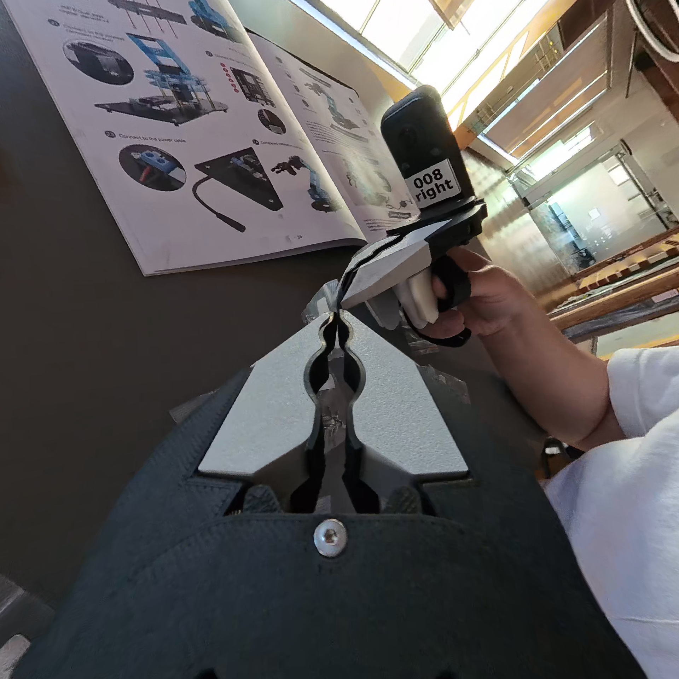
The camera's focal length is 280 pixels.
closer to camera (pixel x=641, y=341 vs pixel x=595, y=26)	pixel x=641, y=341
distance pixel x=27, y=447 to pixel x=65, y=239	9.4 centimeters
pixel x=621, y=474 z distance from camera	20.6 centimeters
lens-to-pixel x=65, y=239 distance	13.5 centimeters
real distance pixel x=404, y=108 to pixel x=595, y=26	745.1 centimeters
